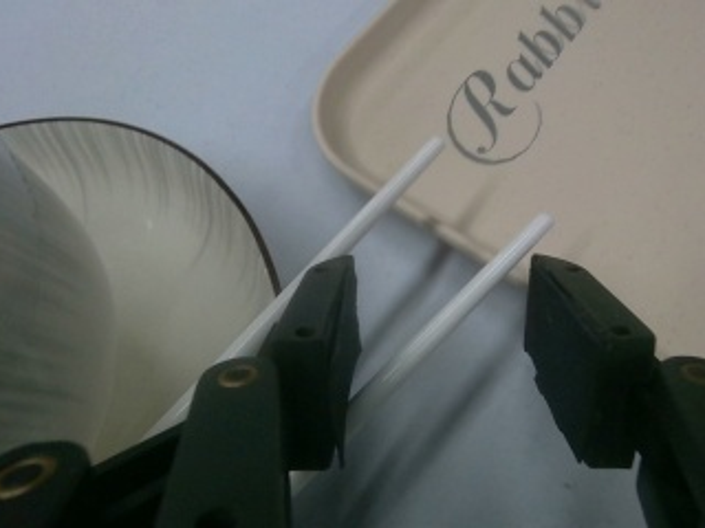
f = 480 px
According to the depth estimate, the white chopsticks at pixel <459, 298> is 10 cm from the camera.
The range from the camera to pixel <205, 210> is 13 cm.
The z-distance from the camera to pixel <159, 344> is 14 cm.
